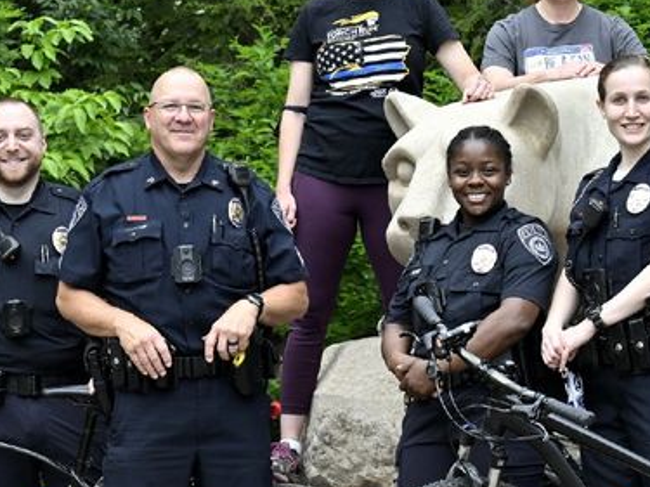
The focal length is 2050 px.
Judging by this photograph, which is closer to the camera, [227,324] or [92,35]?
[227,324]

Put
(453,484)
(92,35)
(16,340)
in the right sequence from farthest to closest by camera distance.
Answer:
(92,35) > (16,340) > (453,484)

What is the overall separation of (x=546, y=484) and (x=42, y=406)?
1.57 meters

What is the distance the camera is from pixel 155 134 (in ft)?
19.5

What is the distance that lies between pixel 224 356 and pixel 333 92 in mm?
1290

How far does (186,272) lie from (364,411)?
1181mm

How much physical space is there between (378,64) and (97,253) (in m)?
1.32

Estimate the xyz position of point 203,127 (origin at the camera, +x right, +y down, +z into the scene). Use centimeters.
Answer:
(-35, -33, 594)

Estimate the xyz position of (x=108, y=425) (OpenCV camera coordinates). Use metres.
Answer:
(-0.64, 0.54, 6.04)

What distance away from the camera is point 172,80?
233 inches

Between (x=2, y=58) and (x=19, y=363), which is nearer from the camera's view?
(x=19, y=363)

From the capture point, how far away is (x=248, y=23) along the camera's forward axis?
13047mm

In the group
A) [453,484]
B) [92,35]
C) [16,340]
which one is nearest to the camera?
[453,484]

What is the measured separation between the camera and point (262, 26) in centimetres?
1171

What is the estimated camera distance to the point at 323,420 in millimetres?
6811

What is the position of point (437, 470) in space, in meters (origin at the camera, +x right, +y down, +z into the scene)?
(0.32, 0.64, 5.75)

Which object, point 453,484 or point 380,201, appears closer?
point 453,484

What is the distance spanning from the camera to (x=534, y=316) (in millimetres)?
5666

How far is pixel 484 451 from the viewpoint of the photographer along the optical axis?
18.7 ft

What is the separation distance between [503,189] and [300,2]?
6.85 m

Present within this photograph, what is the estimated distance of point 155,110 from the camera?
5.93 metres

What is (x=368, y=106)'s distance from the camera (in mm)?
6678

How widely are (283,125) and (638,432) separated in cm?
185
